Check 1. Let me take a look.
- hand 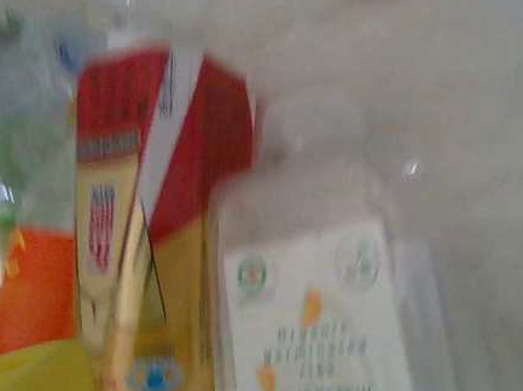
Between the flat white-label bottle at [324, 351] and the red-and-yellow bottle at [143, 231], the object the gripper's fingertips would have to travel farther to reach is the red-and-yellow bottle.
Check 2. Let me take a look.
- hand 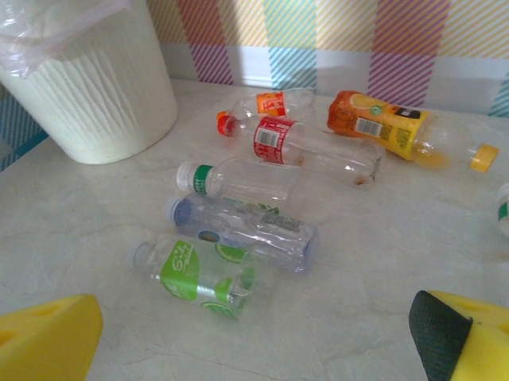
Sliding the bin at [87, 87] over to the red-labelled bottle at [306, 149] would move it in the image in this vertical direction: down.
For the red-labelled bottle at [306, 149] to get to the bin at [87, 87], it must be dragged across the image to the left.
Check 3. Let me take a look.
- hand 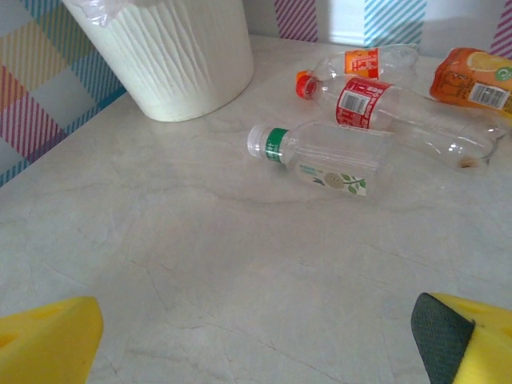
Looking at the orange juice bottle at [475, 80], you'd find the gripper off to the left in this shot.
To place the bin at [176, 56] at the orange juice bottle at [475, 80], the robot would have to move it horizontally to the right in the image.
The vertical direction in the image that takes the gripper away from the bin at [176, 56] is down.
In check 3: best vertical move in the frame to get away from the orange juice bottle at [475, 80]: down
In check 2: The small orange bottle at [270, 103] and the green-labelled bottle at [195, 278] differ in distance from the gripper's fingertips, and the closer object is the green-labelled bottle.
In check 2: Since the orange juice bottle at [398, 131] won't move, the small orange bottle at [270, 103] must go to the right in the image to meet it.
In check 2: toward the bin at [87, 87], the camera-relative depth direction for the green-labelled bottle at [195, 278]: farther
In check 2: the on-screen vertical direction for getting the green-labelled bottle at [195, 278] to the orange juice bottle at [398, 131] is up
